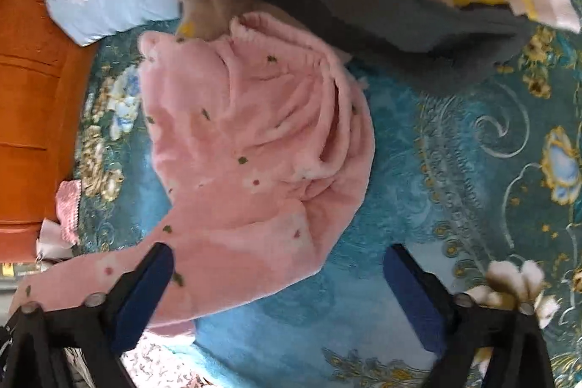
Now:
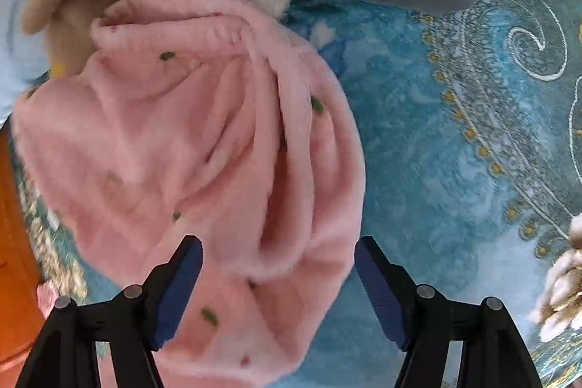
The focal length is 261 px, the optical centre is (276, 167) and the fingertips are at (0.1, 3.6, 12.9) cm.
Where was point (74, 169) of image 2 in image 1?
[180, 97]
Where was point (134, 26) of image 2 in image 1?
[260, 33]
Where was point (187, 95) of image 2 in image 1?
[276, 86]
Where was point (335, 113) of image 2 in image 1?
[364, 123]
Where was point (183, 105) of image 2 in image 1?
[270, 90]
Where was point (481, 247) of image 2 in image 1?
[412, 244]
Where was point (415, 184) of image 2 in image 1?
[381, 185]
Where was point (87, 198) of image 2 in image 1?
[178, 120]
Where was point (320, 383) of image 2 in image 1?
[271, 318]
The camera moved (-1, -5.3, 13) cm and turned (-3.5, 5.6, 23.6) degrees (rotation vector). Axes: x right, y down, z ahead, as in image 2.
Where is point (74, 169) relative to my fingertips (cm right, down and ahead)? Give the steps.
Same point in image 1: (180, 97)
Lens distortion: too large to triangulate
Estimated depth ~ 19.6 cm
Right of the camera ~ -19.5 cm
Down from the camera ~ 0.1 cm
Offset = (right, down, depth) - fingertips = (-19.5, 0.1, 19.6) - (0.1, 3.6, 12.9) = (-19.6, -3.5, 6.7) cm
Between the fingers? no
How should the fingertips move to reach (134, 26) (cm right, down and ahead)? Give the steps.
Same point in image 1: (260, 33)
Lens distortion: too large to triangulate
Estimated depth ~ 17.0 cm
Right of the camera ~ -11.8 cm
Down from the camera ~ -11.8 cm
Offset = (right, down, depth) - fingertips = (-11.8, -11.8, 17.0) - (0.1, 3.6, 12.9) = (-11.9, -15.4, 4.1) cm
Between the fingers? no
